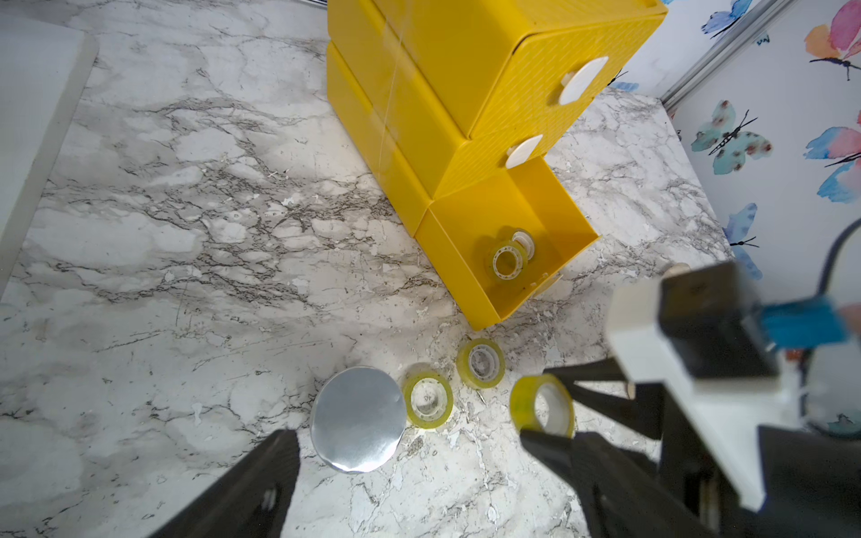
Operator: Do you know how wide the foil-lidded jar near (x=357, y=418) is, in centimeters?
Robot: 6.0 cm
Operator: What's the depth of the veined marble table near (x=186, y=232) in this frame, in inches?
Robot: 10.9 in
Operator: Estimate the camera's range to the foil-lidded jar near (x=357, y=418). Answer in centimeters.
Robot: 19.7 cm
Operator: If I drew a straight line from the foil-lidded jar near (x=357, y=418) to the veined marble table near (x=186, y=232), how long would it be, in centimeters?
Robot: 23.1 cm
